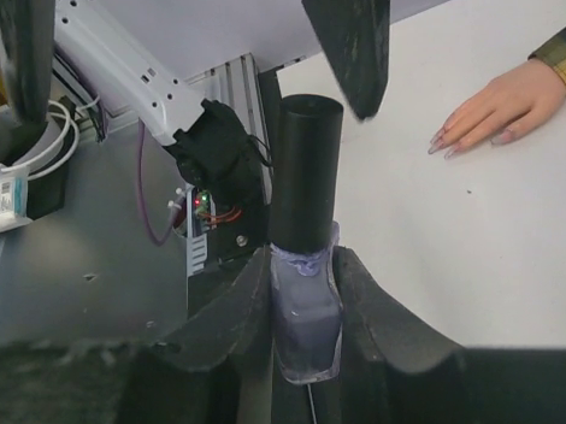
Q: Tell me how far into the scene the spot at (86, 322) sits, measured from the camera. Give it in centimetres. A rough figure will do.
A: 62 centimetres
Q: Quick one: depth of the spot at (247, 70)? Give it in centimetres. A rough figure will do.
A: 81 centimetres
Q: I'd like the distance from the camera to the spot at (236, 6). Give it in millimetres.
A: 763 millimetres
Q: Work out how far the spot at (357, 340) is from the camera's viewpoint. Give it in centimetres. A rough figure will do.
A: 9 centimetres
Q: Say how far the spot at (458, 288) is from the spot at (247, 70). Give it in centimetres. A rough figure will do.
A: 53 centimetres
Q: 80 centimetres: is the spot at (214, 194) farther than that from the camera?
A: no
